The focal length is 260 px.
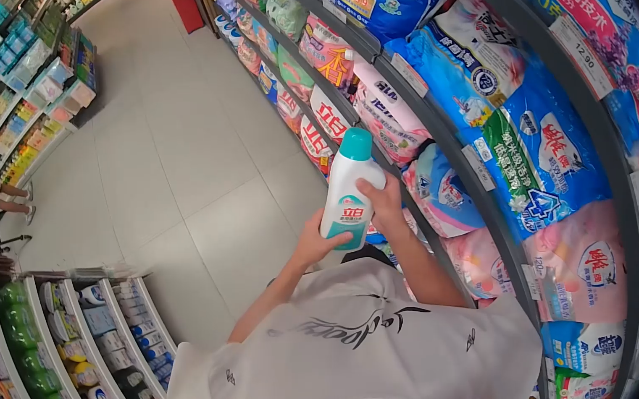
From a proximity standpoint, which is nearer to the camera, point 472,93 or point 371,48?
point 472,93

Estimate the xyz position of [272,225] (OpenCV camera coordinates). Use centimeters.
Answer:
(-29.8, 16.6, 163.8)

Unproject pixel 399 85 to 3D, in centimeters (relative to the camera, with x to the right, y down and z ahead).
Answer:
(18.3, -24.8, 51.3)

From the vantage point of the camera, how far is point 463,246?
63.3 centimetres

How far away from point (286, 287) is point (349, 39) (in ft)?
1.954

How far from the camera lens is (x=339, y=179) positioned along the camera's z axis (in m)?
0.404

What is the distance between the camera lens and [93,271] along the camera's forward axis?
2.975 ft

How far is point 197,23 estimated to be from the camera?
1.968 m

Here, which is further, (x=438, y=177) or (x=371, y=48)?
(x=438, y=177)

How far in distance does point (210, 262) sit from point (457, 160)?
154.3cm

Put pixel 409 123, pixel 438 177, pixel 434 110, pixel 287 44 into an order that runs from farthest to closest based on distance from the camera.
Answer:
pixel 287 44, pixel 438 177, pixel 409 123, pixel 434 110

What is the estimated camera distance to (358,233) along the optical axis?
48.5 cm

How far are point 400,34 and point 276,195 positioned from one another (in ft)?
4.548

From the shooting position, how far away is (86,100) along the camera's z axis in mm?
1530

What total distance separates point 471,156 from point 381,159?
41.2 centimetres

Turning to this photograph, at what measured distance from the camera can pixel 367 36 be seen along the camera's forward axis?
507 millimetres

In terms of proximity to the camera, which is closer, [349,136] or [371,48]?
[349,136]

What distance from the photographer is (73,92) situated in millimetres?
1430

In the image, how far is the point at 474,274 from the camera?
23.98 inches

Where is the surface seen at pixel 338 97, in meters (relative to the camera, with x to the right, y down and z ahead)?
(0.072, -0.349, 0.835)

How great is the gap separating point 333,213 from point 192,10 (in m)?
2.650

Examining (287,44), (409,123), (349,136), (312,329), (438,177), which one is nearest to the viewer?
(312,329)

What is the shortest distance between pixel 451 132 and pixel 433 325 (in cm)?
38.0
